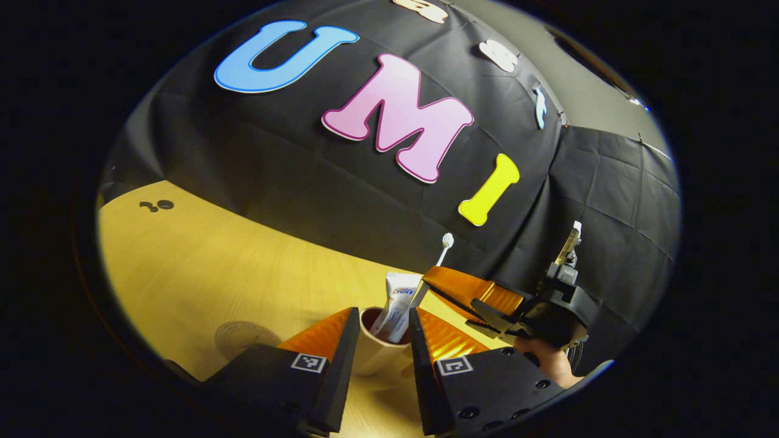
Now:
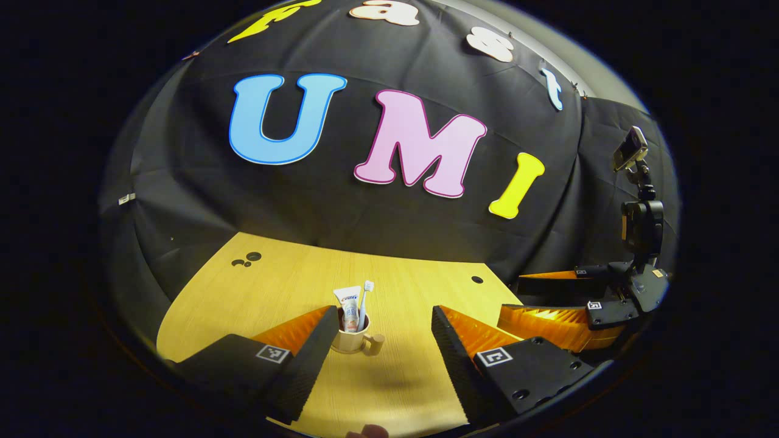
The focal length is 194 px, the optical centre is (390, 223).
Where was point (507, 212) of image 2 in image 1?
[475, 217]
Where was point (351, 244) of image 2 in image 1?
[285, 219]
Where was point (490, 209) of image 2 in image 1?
[460, 209]
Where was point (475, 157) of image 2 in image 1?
[456, 144]
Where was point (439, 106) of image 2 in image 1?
[434, 84]
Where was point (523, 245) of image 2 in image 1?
[484, 259]
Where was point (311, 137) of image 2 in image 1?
[295, 73]
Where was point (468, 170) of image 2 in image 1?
[447, 156]
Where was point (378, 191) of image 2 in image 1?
[342, 148]
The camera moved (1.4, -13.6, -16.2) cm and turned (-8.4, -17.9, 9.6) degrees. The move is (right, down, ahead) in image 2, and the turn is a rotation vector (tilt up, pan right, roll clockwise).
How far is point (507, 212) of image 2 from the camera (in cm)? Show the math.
Same point in image 1: (475, 217)
Lens distortion: too large to triangulate
Depth ≈ 68.5 cm
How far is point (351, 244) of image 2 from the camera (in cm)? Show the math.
Same point in image 1: (285, 219)
Lens distortion: too large to triangulate
Depth ≈ 68.0 cm
